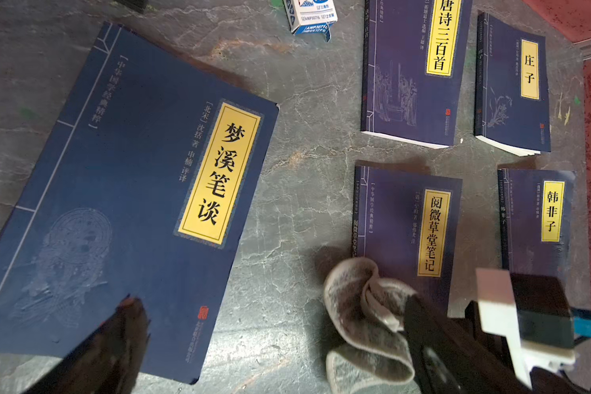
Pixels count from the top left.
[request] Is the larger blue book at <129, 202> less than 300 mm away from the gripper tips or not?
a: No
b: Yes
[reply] b
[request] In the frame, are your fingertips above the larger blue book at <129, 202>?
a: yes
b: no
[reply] b
